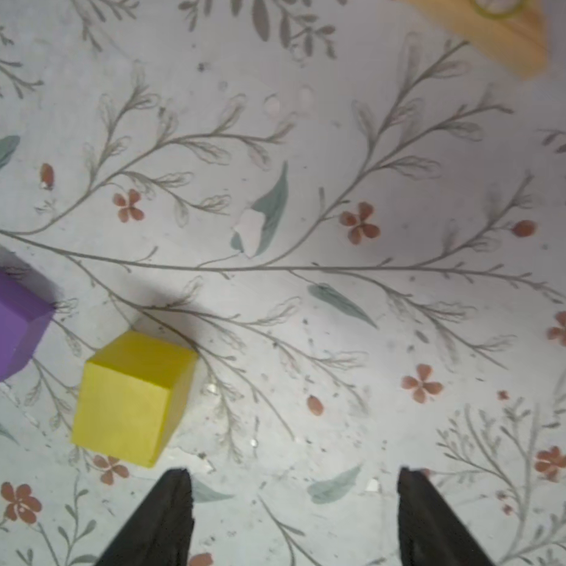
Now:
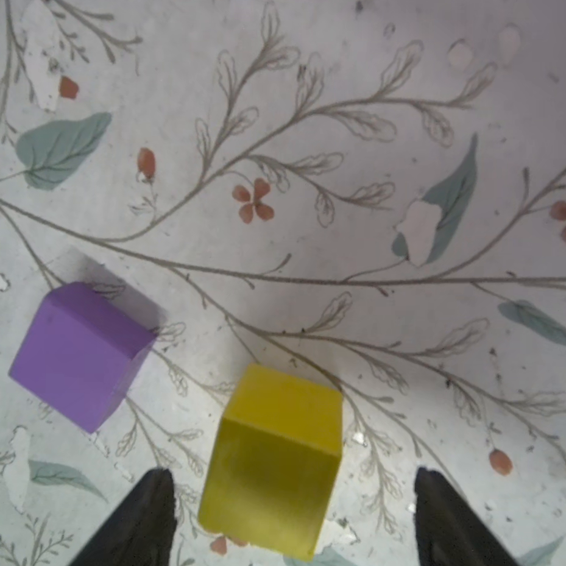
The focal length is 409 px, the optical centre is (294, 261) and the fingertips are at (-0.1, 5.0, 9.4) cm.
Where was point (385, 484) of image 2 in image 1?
[233, 424]
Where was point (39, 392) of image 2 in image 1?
out of view
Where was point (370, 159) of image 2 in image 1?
[213, 178]
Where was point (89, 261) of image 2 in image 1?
[2, 249]
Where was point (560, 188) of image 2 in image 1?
[345, 202]
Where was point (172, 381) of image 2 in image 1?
[69, 345]
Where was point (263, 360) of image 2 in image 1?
[138, 327]
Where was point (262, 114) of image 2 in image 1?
[134, 142]
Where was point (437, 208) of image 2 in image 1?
[261, 214]
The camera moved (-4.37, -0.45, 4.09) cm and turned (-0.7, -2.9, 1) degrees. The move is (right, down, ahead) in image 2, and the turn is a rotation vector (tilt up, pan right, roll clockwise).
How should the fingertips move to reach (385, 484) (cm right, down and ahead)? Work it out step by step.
Match in image 1: (233, 424)
Lens distortion: small
Without the rotation = (233, 424) rotated by (0.7, 2.9, -1) degrees = (257, 418)
Disparity in x = 257 - 385 = -128 px
Pixels from centre = 257 - 294 = -37 px
Depth = (focal length * move right - pixels from centre * move ahead) / disparity = (409 * (-4.37) - (-37) * 4.09) / (-128) = (-1787.33 - (-151.33)) / (-128) = -1636 / (-128) = 12.8 cm
Right of the camera: about 2.9 cm
Down from the camera: about 6.6 cm
From the fingertips = (right, down, depth) - fingertips = (2.9, 6.6, 12.8) - (-0.1, 5.0, 9.4) = (3.0, 1.6, 3.4) cm
Between the fingers? no
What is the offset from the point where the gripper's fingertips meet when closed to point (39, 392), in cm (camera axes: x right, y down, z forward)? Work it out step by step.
Match in image 1: out of view, so can't triangulate
Depth: about 11.8 cm
Right of the camera: about -7.4 cm
Down from the camera: about 3.5 cm
From the fingertips = (right, down, depth) - fingertips = (-7.4, 3.5, 11.8) - (-0.1, 5.0, 9.4) = (-7.3, -1.5, 2.4) cm
Between the fingers? no
